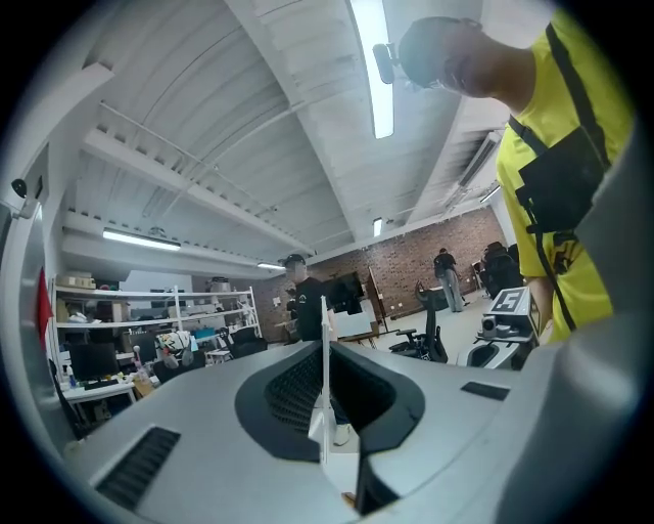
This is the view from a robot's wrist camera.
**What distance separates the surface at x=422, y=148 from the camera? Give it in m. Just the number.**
1.84

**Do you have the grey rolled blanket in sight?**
No

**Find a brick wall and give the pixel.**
x=410, y=260

